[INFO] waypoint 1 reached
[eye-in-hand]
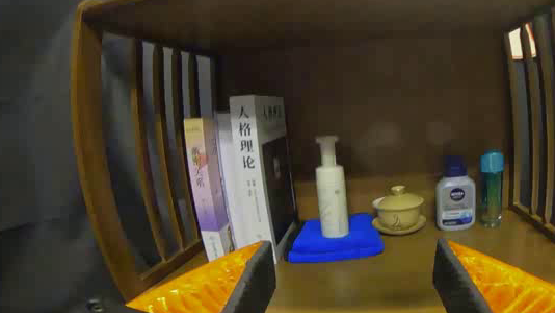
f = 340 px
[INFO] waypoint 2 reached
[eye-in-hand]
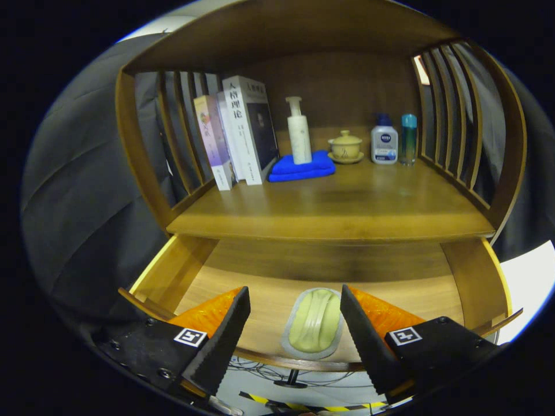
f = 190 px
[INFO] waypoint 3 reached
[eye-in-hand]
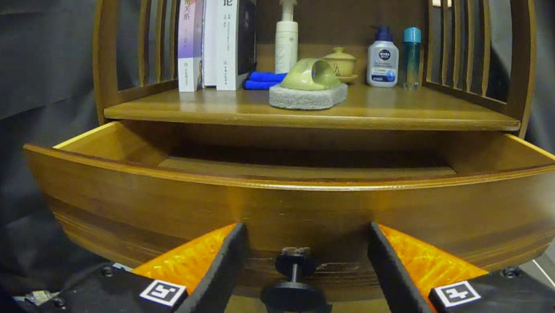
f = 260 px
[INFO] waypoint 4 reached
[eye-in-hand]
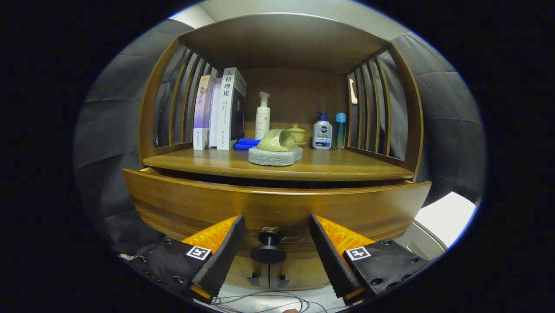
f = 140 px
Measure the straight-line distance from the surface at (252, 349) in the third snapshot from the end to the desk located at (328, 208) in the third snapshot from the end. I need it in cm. 25 centimetres
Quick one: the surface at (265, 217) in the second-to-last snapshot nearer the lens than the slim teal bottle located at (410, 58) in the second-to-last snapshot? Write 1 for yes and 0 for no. 1
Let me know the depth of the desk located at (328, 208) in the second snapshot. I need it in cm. 26 centimetres
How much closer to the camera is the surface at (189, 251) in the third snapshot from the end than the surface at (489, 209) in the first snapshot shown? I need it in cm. 13 centimetres
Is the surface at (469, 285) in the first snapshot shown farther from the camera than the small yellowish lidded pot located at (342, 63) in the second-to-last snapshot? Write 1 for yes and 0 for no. 0
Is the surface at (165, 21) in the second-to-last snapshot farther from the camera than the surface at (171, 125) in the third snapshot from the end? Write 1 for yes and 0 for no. 1
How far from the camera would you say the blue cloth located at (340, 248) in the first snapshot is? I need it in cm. 45 centimetres
